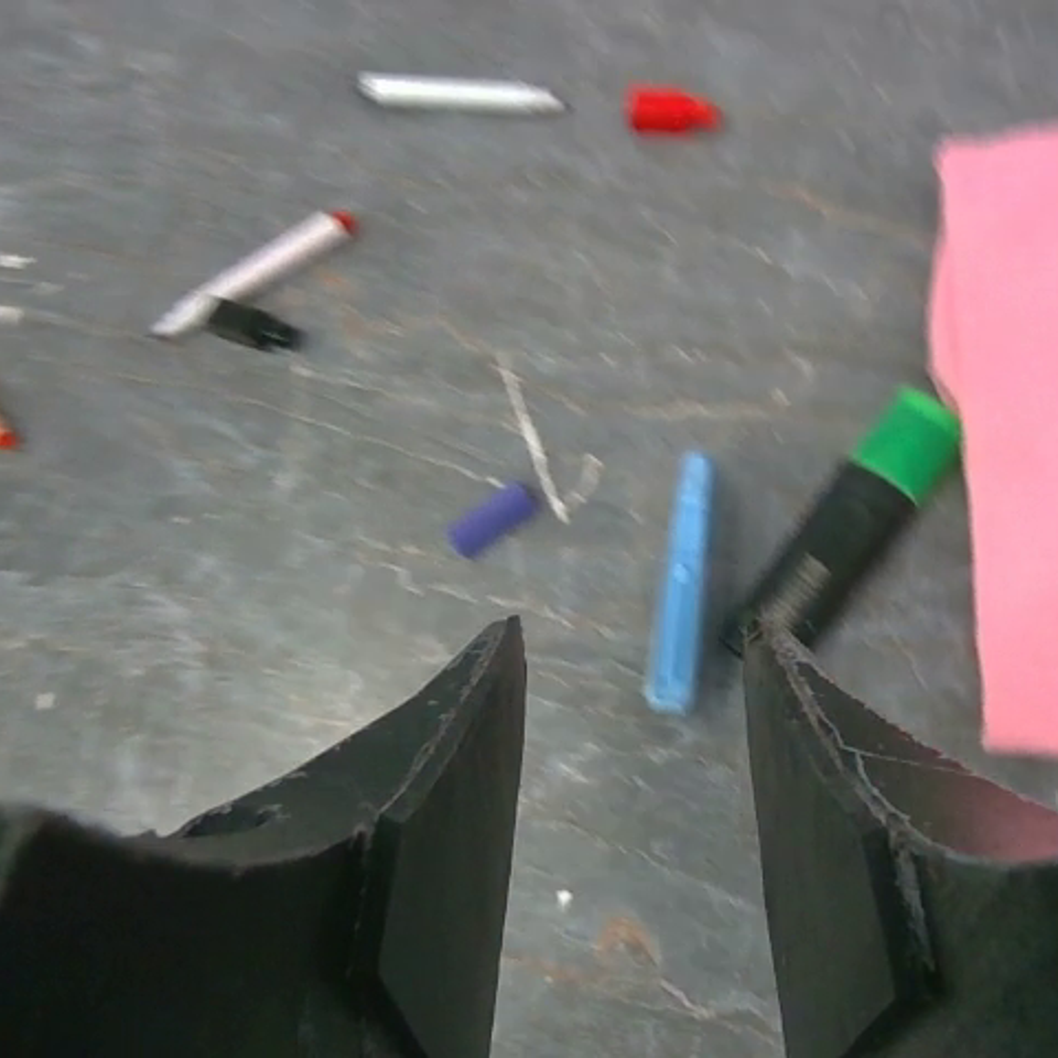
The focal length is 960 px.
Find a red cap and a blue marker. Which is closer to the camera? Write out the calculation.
Red cap: at (666, 111), depth ≈ 36.3 cm
Blue marker: at (686, 563), depth ≈ 29.8 cm
Depths: 29.8 < 36.3
Closer to the camera: blue marker
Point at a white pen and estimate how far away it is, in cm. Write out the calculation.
Location: (322, 230)
Endpoints: (151, 332), (349, 216)
Size in pixels = √((349 - 151)² + (332 - 216)²) = 229 px
Physical size ≈ 8.8 cm
Depth = focal length · physical size / size in pixels = 960 · 8.8 / 229 = 36.9 cm
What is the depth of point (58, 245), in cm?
38.0
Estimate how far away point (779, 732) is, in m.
0.11
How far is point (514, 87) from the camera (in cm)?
38.5
